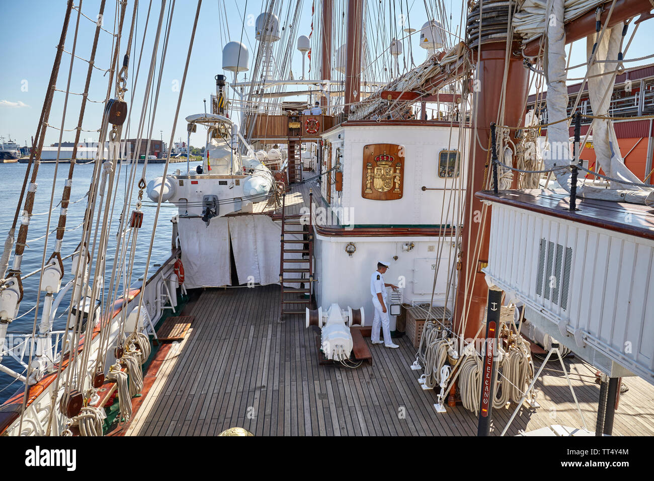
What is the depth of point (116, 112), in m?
3.94
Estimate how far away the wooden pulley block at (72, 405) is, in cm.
402.3
